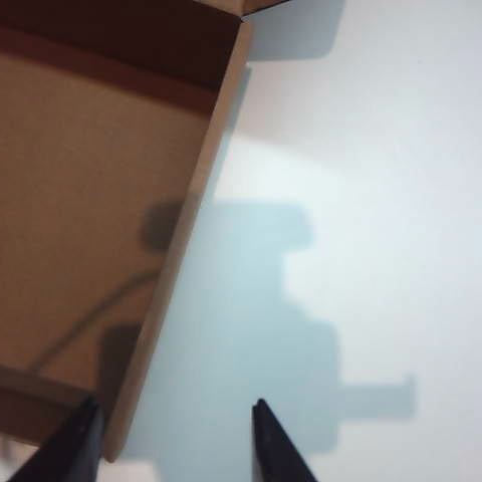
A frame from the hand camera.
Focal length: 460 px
If the gripper moves 10 centimetres in the direction it points, is it still short of the paper box at (47, 201), or not? Format: JSON

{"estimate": true}

distance left right from fingers to the paper box at (47, 201)? Measure in cm. Format: JSON Positive means right.

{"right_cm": -8.4}

